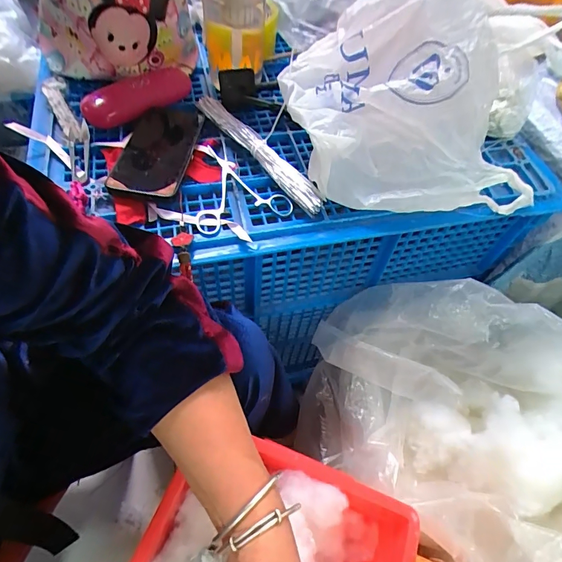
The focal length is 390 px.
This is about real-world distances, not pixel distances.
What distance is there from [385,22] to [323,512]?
0.508 m

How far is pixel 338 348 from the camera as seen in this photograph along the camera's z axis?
50.0 centimetres

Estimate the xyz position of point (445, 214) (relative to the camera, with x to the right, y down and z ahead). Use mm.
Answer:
(194, -79, 457)

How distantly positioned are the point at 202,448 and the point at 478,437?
35.9 cm

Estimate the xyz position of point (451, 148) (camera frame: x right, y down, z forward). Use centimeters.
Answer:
(18.7, -14.6, 42.5)

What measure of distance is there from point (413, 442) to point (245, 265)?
12.85 inches

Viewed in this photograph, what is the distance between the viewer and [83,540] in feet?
2.227

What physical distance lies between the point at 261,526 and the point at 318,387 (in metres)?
0.312

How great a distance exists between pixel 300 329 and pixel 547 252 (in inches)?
15.34

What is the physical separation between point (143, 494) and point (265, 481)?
568 mm

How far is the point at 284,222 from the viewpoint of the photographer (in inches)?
17.20

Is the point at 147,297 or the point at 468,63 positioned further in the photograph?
the point at 468,63

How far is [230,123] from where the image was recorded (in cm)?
50.4

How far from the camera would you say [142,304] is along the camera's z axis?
1.018ft

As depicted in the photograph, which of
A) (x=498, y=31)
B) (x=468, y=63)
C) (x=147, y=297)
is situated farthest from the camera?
(x=498, y=31)

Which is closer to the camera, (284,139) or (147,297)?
(147,297)

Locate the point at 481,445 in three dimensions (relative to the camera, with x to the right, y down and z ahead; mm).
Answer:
(242, 198, 464)

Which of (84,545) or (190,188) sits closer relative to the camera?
(190,188)

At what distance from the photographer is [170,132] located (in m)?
0.601

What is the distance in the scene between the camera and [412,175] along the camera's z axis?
0.441m

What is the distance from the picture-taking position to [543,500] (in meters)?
0.444

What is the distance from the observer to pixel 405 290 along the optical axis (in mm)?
483

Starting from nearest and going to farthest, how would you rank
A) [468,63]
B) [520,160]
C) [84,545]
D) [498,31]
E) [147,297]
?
1. [147,297]
2. [468,63]
3. [498,31]
4. [520,160]
5. [84,545]
